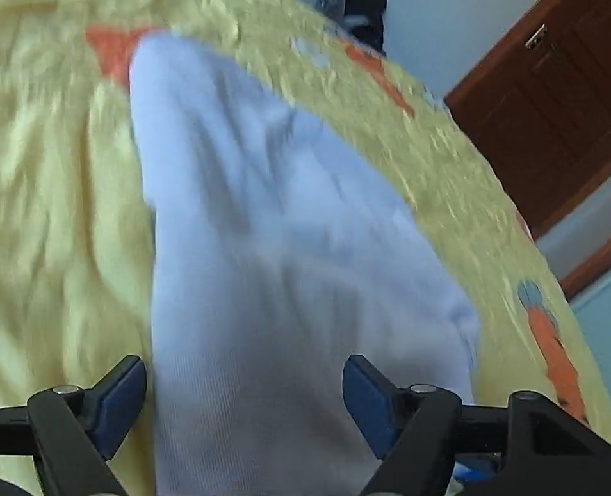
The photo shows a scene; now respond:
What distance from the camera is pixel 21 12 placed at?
0.23 metres

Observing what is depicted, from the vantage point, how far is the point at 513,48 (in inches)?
72.15

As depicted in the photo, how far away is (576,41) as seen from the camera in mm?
1754

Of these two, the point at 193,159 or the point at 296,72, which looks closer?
the point at 193,159

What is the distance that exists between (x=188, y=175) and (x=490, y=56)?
2084 millimetres

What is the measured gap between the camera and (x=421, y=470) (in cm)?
6.9

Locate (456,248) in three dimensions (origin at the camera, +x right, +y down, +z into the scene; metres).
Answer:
(0.135, 0.000, 0.413)

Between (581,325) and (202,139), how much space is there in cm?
128.7

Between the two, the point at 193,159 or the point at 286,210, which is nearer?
the point at 193,159

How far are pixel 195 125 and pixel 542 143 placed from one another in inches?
88.07

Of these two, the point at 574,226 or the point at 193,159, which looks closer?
the point at 193,159

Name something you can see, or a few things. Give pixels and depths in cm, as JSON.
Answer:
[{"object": "pale lavender garment", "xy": [251, 208], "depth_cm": 20.7}]

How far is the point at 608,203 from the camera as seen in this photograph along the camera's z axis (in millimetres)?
2047

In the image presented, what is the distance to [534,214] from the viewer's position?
89.34 inches

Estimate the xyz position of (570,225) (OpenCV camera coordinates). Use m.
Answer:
(1.370, -0.114, 2.199)

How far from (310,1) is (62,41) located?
4.587 feet

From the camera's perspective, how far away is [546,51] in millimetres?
1810

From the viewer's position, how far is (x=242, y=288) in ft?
0.54
